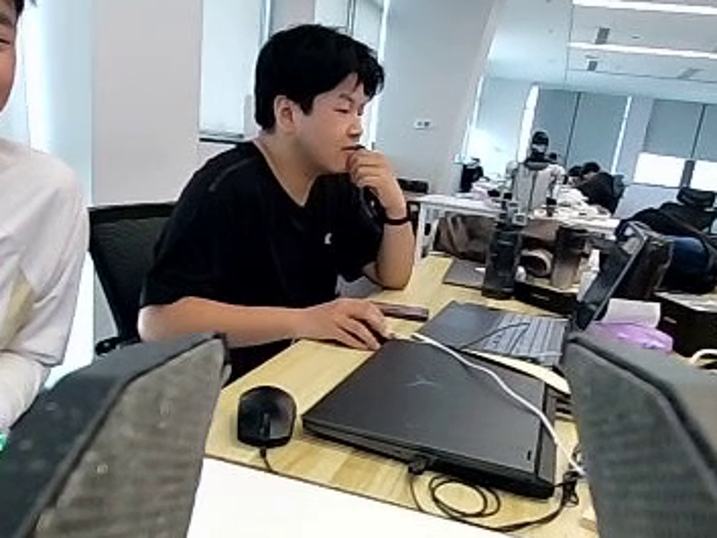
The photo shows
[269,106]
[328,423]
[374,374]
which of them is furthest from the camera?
[269,106]

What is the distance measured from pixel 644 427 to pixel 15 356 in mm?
880

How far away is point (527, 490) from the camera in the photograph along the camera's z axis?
0.560 metres

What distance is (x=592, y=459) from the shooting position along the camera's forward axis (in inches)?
3.34

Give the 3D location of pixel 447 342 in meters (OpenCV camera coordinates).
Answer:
(0.148, 0.121, 1.006)

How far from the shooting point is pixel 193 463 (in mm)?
88

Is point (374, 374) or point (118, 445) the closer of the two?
point (118, 445)

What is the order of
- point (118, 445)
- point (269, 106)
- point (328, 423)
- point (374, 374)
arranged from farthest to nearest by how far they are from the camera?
point (269, 106)
point (374, 374)
point (328, 423)
point (118, 445)

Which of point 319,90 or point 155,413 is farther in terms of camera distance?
point 319,90

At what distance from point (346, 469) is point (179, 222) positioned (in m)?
0.569

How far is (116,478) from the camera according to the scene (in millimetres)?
66

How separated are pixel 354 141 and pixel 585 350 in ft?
3.146

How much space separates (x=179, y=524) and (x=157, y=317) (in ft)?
3.146

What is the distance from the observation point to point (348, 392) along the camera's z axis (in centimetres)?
73.2

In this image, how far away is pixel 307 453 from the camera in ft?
2.021

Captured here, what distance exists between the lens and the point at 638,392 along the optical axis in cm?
7.1

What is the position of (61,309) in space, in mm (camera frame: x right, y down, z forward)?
(-392, 57, 845)

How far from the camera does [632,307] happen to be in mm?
1030

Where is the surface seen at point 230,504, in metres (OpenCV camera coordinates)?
(-0.108, 0.200, 0.512)

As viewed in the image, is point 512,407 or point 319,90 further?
point 319,90

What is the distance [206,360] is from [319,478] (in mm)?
514

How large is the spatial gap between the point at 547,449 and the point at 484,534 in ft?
0.525

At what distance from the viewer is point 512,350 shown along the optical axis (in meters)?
0.984
